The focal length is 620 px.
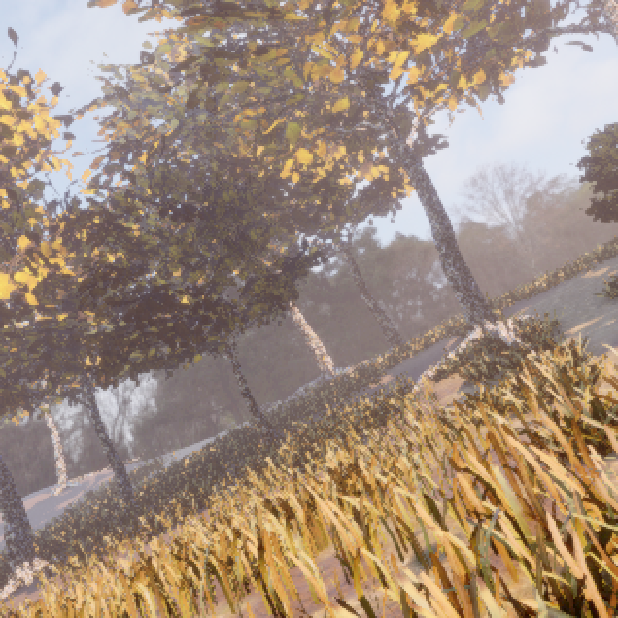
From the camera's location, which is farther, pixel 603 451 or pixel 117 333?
pixel 117 333

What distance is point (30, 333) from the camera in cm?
4347

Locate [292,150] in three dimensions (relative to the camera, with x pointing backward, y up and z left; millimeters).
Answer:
(-43774, 11609, 1219)

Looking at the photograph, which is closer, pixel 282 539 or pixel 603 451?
pixel 603 451

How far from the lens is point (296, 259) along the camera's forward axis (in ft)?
116

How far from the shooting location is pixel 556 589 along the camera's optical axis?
4.92m

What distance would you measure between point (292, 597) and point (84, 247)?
3891cm

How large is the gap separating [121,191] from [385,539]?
1225 inches

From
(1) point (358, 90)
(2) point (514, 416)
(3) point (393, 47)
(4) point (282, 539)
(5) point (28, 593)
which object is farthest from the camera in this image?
(1) point (358, 90)

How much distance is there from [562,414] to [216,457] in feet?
111

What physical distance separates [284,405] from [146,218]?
19.5 meters

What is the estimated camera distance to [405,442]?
51.2 feet

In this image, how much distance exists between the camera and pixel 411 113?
4644 centimetres

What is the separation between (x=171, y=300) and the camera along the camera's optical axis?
31348 mm

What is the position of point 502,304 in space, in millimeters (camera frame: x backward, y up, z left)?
(-42771, 600, -13080)

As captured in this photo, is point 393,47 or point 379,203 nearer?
point 393,47

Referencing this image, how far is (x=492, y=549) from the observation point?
7.47 meters

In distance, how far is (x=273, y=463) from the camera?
29.6 metres

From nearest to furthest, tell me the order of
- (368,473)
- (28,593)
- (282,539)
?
(282,539) → (368,473) → (28,593)

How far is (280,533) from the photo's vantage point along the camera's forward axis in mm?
11903

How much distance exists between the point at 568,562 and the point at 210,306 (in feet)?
88.7

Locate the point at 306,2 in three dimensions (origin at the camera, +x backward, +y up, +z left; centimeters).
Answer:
(-2719, 1416, 14)

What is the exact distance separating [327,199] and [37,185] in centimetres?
1965
